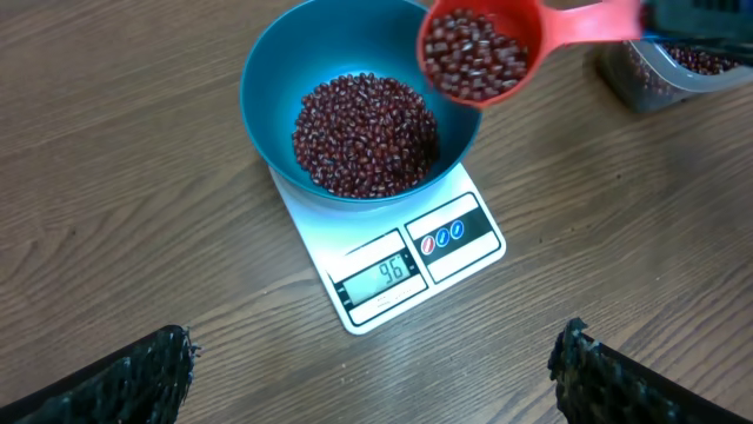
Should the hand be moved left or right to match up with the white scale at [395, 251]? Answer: right
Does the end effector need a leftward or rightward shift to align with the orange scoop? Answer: right
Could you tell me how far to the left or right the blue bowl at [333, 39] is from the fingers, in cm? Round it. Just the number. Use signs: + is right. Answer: -4
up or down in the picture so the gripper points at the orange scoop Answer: up
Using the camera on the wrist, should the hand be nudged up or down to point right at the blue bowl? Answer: up
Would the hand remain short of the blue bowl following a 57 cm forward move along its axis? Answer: No.
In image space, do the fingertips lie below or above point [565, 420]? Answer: Above.
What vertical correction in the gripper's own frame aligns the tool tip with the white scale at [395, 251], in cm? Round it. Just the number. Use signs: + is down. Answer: 10
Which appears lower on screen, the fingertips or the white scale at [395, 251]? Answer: The fingertips.
